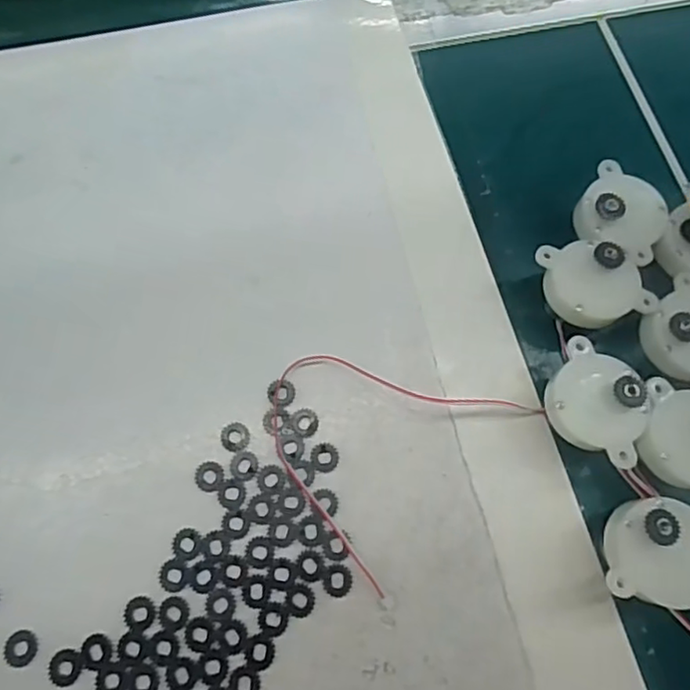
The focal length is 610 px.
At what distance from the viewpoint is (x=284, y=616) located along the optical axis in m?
0.218

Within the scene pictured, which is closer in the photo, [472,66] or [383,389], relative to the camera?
[383,389]

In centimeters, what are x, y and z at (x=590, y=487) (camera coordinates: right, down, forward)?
(9.0, 5.1, 23.7)

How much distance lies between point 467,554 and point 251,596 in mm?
77

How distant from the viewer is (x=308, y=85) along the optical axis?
0.902 ft

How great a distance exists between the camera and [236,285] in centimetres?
25.4

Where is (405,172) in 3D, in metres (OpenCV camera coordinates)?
(0.027, -0.078, 0.266)

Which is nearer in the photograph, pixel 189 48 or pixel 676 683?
pixel 676 683

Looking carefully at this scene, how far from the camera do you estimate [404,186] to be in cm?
26.4

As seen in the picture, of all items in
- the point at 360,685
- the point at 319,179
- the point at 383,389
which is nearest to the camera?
the point at 360,685

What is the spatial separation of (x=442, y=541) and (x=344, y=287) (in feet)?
0.341

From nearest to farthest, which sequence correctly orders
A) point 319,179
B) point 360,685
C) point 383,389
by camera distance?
point 360,685 → point 383,389 → point 319,179

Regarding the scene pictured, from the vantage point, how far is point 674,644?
0.223 metres

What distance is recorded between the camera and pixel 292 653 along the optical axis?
0.707 feet

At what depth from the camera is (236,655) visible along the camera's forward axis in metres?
0.214

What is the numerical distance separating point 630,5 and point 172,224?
25.4cm

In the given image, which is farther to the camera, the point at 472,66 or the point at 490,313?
the point at 472,66

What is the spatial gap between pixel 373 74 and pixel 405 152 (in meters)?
0.045

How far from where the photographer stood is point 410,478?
23.2cm

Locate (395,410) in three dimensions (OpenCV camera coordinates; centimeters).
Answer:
(1.9, 2.4, 23.8)

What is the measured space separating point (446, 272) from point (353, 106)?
0.300 ft

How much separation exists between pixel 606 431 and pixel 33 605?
8.06 inches

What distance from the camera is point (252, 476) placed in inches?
8.99
